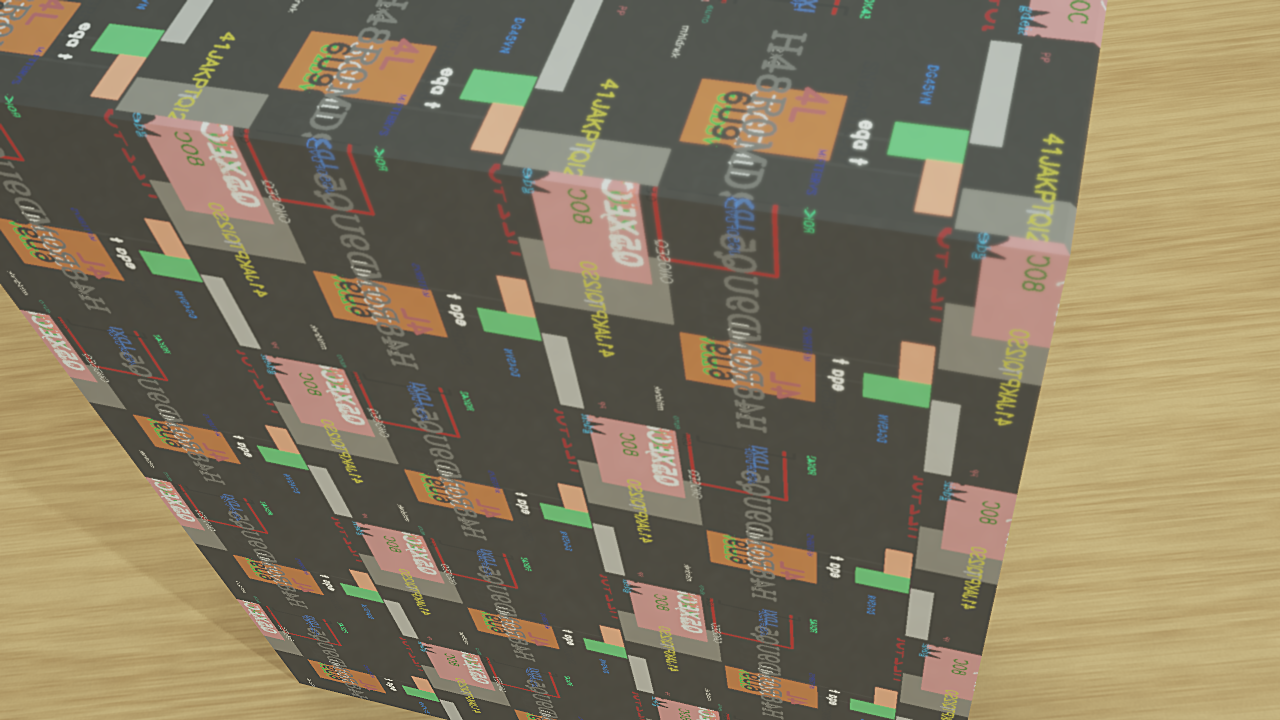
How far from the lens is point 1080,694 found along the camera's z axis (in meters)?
0.327

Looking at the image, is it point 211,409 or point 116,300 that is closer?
point 116,300

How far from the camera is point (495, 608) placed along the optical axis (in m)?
0.273

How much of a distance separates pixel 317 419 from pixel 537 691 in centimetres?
10.3

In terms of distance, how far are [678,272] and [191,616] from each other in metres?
0.241

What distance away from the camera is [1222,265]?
1.296ft

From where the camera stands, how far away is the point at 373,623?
29.9 centimetres

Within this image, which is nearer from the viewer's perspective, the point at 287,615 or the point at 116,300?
the point at 116,300

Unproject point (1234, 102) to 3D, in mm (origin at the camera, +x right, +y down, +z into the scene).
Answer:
(182, -79, 430)

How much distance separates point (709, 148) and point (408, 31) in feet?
0.148

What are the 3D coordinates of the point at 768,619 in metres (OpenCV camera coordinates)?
(0.022, 0.045, 0.242)

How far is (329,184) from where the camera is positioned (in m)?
0.175

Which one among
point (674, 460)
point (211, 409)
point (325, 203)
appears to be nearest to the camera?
point (325, 203)

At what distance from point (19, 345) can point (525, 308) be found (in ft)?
0.964

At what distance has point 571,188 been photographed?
0.534 ft

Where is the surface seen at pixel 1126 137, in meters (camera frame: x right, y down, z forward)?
(0.147, -0.067, 0.427)

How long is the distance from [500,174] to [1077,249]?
27.8 centimetres

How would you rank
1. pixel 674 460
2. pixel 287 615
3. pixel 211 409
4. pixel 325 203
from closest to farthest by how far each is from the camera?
pixel 325 203 → pixel 674 460 → pixel 211 409 → pixel 287 615

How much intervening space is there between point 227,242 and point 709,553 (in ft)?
0.295

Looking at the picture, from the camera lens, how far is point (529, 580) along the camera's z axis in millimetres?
258

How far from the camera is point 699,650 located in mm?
262

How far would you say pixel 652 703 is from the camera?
291 millimetres
